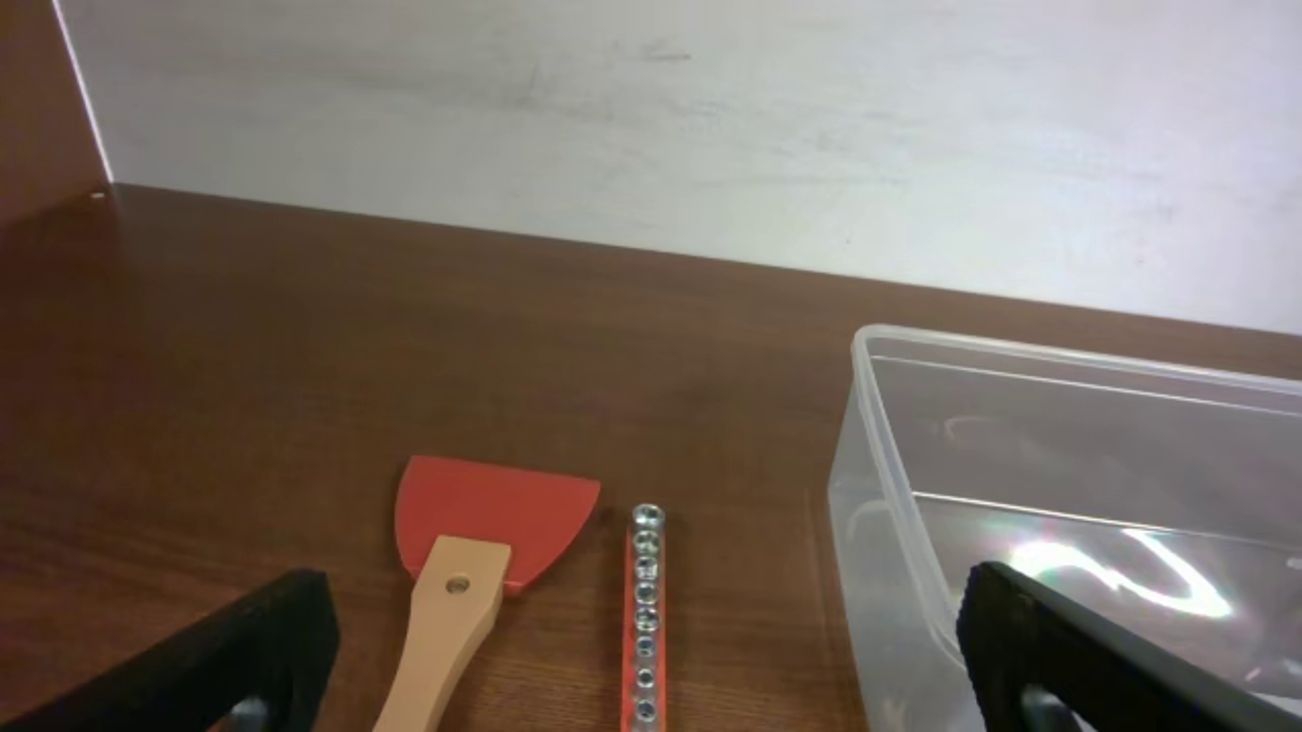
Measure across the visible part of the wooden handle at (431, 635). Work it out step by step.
Real size ≈ 2.7 cm
Endpoints: (407, 628), (475, 648)
Size in pixels = √((475 − 407)² + (648 − 628)²) = 71 px
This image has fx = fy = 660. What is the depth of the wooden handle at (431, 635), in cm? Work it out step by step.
Depth = focal length × real size / size in pixels = 660 × 2.7 / 71 = 25.1 cm
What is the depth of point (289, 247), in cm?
55.2
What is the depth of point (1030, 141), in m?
0.549
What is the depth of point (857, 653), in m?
0.282
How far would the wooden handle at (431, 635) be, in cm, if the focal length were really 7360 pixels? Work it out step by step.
Depth = focal length × real size / size in pixels = 7360 × 2.7 / 71 = 279.9 cm
